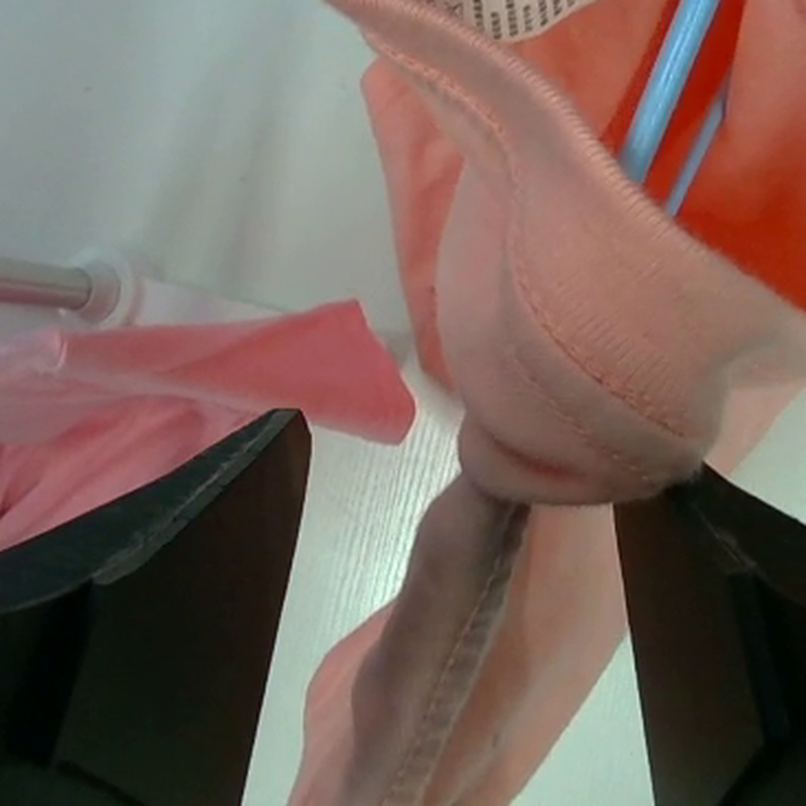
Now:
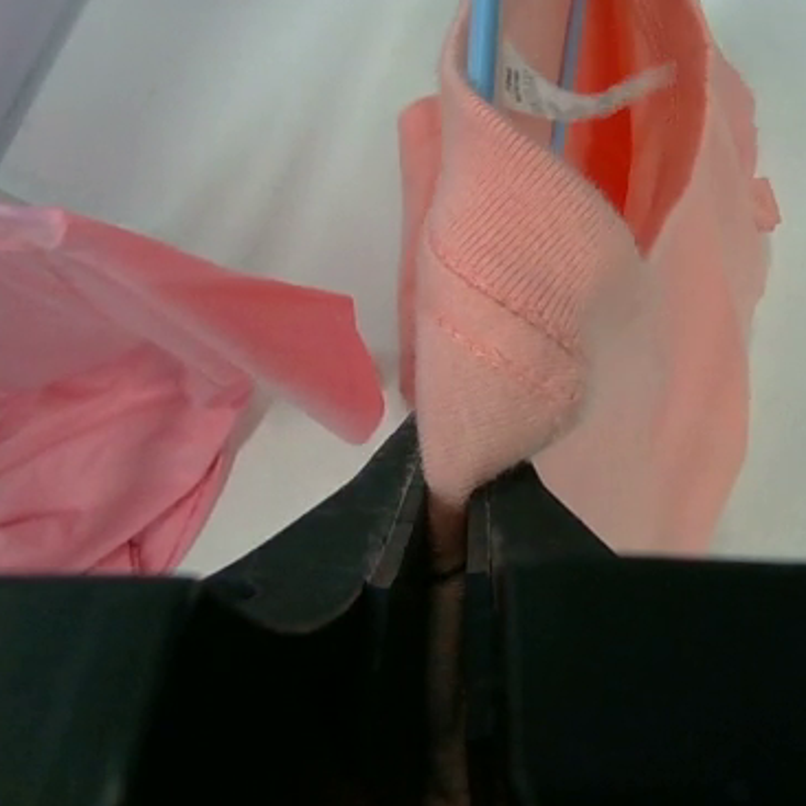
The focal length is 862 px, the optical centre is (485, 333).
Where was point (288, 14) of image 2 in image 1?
out of view
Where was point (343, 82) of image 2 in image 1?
[290, 46]
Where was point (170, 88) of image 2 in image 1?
[105, 84]
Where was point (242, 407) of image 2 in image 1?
hidden
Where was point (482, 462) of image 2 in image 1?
moved
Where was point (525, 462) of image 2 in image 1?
on the gripper
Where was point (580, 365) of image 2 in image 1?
moved
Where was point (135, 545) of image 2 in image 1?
hidden
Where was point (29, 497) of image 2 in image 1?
hidden
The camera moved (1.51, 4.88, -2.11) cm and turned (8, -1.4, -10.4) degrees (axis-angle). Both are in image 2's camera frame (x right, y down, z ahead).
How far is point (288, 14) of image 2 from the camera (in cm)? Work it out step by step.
In image 1: out of view, so can't triangulate
Estimated depth ≈ 60.1 cm
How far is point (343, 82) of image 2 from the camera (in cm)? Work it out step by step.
In image 1: (290, 46)
Lens distortion: small
With the camera's turn undone = (290, 46) rotated by (-8, 1.4, 10.4) degrees = (361, 148)
Parallax in y = 148 - 82 = 66 px
Pixels from centre = 148 - 333 = -185 px
Depth = (focal length * move down - pixels from centre * move ahead) / parallax = (862 * 4.88 - (-185) * (-2.11)) / 66 = (4206.56 - 390.35) / 66 = 3816.21 / 66 = 57.8 cm
